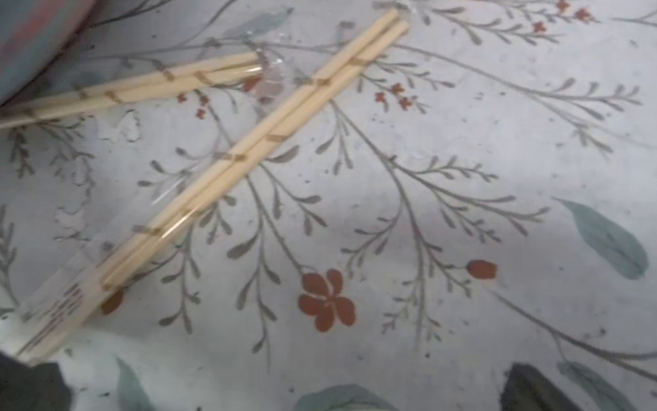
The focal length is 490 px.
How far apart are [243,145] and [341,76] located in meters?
0.04

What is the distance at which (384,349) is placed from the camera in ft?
0.53

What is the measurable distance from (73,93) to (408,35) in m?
0.13

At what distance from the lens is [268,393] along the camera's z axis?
0.545ft

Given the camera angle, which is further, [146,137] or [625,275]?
[146,137]

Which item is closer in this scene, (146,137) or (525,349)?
(525,349)

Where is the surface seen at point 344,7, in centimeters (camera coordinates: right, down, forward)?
(0.5, -6.8, 17.3)

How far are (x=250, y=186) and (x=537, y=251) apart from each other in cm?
9.3

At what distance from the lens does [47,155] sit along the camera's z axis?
7.51 inches

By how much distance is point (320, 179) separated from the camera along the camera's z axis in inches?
6.66

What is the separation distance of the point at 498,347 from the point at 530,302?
1.5cm

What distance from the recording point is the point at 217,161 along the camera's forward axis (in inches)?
6.95

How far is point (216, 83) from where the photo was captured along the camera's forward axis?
17.9 cm

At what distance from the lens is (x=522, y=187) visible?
0.517 ft

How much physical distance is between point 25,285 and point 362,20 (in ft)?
0.52

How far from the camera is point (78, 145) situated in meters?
0.19

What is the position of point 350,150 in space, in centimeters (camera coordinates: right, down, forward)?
(0.7, -1.9, 16.8)

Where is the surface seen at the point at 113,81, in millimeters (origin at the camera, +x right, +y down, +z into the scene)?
(-87, -46, 185)

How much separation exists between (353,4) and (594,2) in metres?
0.08

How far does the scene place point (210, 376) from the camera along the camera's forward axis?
0.17 meters
